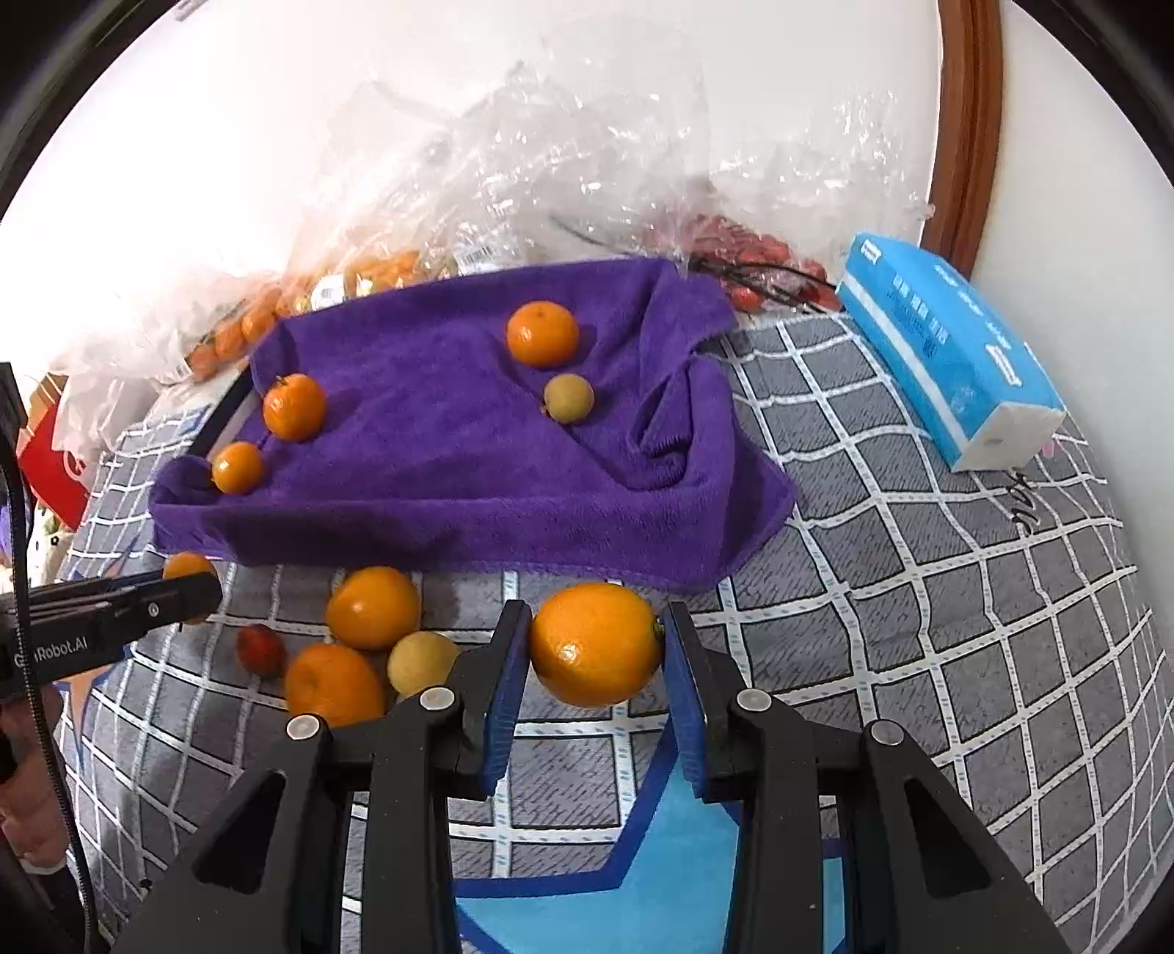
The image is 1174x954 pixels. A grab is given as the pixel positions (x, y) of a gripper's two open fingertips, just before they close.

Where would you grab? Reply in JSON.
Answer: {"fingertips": [[251, 696], [283, 611]]}

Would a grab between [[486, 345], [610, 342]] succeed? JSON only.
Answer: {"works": true}

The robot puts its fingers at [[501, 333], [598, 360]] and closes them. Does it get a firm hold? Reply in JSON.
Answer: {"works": true}

